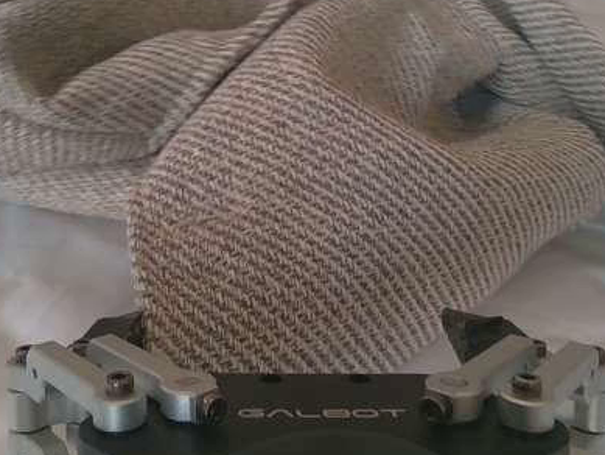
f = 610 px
**Tell me the distance from the viewpoint to the knit cloth at (310, 161). Reply in plain English.**
The knit cloth at (310, 161) sits about 23.3 centimetres away.

**Could you estimate how far the spot at (347, 309) is from the camera? Reply in plain English.**
22.6 centimetres or so.

**How far from the spot at (346, 120) is the knit cloth at (310, 161)? Reply in plain English.**
Estimated: 2.2 centimetres.

**Which is the far one, the spot at (352, 44) or the spot at (346, 120)? Reply in plain English.**
It's the spot at (352, 44).

**Guess how far the spot at (89, 195) is from the lens. Reply in plain English.**
The camera is 27.8 centimetres from the spot at (89, 195).

**What's the camera's distance to the spot at (254, 70)? Reply in plain English.**
It's roughly 24.4 centimetres from the lens.

**How far is the spot at (254, 70) to the spot at (347, 309)? Reply in plain English.**
Straight line: 10.2 centimetres.

